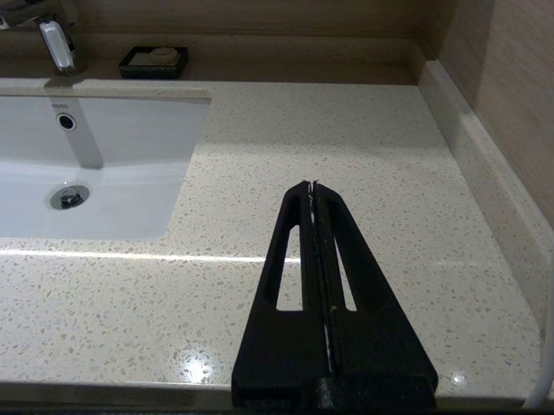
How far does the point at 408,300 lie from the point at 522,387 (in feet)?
0.27

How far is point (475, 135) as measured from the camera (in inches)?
13.71

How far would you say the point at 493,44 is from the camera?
0.34 m

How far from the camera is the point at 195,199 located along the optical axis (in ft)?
1.19

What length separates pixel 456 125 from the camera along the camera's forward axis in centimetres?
38.2

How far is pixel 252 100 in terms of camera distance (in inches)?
19.57

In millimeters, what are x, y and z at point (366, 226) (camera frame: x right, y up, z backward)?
(78, -16, -324)

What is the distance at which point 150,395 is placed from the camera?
0.23 meters

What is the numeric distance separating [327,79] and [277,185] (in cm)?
24.4

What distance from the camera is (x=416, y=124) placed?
435 mm

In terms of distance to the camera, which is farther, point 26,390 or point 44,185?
point 44,185

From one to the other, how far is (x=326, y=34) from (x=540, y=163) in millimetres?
393

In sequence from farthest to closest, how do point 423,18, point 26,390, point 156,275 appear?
point 423,18, point 156,275, point 26,390

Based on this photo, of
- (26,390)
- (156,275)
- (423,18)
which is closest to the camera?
(26,390)

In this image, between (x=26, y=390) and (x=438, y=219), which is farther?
(x=438, y=219)

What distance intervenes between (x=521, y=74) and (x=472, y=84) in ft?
0.27

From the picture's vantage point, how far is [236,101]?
497 millimetres

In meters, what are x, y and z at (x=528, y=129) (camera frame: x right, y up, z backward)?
(0.201, 0.062, -0.291)

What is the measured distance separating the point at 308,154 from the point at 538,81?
21.1cm

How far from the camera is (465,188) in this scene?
35.2cm

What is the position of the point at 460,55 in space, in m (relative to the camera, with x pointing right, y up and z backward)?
(0.205, 0.170, -0.410)

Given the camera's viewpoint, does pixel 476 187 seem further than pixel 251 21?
No

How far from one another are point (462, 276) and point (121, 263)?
268mm
